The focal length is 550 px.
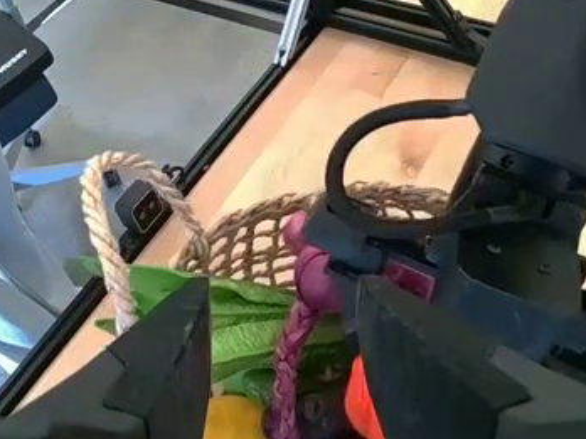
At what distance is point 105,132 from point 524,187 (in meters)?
1.97

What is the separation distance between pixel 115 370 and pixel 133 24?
101.74 inches

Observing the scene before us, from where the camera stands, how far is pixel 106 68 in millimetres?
2207

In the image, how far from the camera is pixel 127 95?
2101 millimetres

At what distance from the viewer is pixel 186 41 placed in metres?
2.29

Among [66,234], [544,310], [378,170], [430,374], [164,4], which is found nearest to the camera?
[430,374]

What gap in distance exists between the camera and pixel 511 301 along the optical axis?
0.21 m

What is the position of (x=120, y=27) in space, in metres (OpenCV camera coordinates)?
(-0.782, -0.870, 2.371)

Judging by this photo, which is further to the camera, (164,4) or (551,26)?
(164,4)

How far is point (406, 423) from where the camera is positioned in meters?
0.09

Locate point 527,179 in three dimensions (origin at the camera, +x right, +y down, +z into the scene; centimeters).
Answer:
(8.9, -1.6, 21.7)

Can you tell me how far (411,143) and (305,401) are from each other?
0.41 meters

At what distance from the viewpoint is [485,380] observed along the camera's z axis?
69mm

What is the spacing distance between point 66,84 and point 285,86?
5.583 feet

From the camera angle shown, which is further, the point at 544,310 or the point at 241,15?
the point at 241,15

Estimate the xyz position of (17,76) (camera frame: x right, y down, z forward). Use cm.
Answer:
(-65.4, -34.1, 121.8)

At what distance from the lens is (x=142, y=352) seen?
0.07 meters

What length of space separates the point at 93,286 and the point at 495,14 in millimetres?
687

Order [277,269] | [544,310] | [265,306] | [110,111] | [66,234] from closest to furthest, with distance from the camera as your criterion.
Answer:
[544,310], [265,306], [277,269], [66,234], [110,111]

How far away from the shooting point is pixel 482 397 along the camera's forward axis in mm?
67

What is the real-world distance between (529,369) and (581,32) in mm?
142

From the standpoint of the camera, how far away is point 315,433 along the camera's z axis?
0.38 metres

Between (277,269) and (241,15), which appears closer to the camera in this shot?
(277,269)
